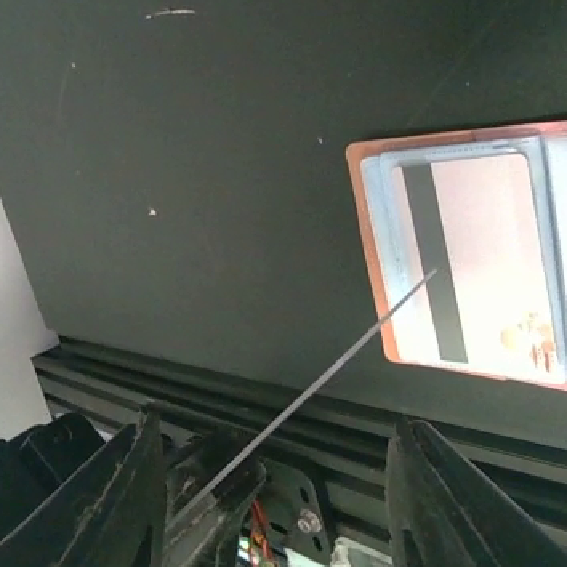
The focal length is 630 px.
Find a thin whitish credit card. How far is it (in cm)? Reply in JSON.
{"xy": [470, 210], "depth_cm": 23.4}
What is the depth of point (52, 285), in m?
0.570
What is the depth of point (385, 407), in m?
0.319
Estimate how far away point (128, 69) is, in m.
0.376
